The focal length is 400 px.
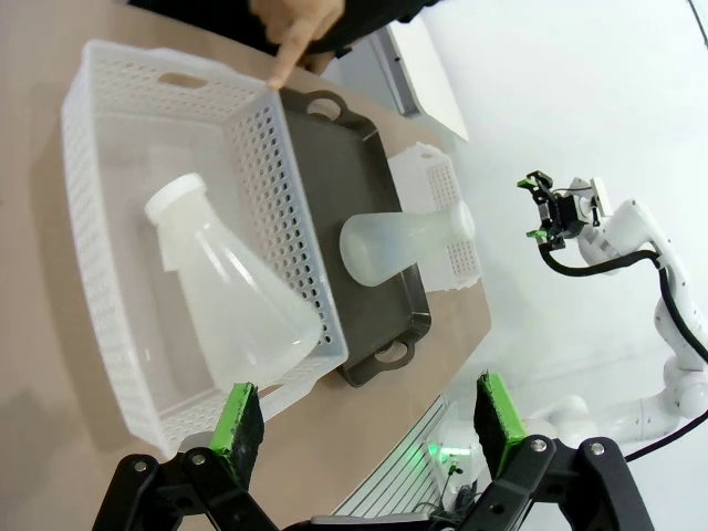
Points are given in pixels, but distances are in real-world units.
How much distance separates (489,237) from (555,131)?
56.6cm

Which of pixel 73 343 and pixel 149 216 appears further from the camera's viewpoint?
pixel 149 216

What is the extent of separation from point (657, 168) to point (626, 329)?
0.701 meters

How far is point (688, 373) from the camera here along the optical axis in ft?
2.086

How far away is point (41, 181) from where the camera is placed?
0.760ft

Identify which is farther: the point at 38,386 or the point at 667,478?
the point at 667,478

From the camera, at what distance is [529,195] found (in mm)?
1609

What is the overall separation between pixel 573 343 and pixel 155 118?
1.779m

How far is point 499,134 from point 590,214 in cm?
111.1

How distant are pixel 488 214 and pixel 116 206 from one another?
1.651m

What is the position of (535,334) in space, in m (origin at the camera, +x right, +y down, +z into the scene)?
(0.828, 0.289, 1.678)

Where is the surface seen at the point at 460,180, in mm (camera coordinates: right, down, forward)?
(489, -411, 1754)

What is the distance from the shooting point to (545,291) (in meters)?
1.631

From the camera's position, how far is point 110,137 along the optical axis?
28.8 cm

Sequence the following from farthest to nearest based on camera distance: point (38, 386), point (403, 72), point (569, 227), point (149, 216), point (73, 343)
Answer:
1. point (403, 72)
2. point (569, 227)
3. point (149, 216)
4. point (73, 343)
5. point (38, 386)

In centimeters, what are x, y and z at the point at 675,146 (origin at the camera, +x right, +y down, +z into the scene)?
(133.0, -51.4, 121.3)

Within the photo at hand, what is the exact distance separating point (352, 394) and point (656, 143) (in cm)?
162.3

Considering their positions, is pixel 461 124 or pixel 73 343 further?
pixel 461 124

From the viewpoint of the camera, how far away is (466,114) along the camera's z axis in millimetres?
1687

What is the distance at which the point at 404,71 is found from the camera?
1.090m

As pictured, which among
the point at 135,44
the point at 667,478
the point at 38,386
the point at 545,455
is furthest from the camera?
the point at 667,478

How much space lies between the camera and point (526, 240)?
1.649 metres

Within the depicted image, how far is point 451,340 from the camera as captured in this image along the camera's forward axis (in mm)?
840
